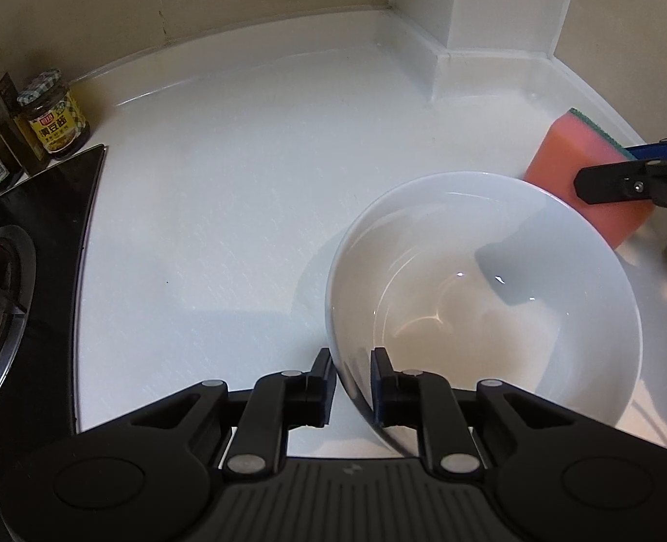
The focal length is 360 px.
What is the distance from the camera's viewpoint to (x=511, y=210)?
17.5 centimetres

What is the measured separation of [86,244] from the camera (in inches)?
10.38

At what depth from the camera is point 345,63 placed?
380mm

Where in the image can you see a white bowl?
[481,296]

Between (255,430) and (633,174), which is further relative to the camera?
(633,174)

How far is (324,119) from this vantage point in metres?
0.324

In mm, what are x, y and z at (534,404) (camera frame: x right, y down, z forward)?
(50, 33, 77)

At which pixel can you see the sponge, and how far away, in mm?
(556, 160), 164 mm

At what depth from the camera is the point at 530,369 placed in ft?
0.608

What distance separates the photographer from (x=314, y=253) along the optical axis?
24.9cm

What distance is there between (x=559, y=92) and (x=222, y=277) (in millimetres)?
381

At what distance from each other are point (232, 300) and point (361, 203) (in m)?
0.118

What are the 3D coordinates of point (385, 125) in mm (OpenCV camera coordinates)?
(47, -136, 318)

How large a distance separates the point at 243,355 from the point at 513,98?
1.248 ft

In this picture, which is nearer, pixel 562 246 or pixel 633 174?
pixel 633 174

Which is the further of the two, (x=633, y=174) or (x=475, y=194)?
(x=475, y=194)

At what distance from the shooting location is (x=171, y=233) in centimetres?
26.4

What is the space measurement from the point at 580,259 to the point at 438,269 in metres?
0.080

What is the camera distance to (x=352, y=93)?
1.138 ft
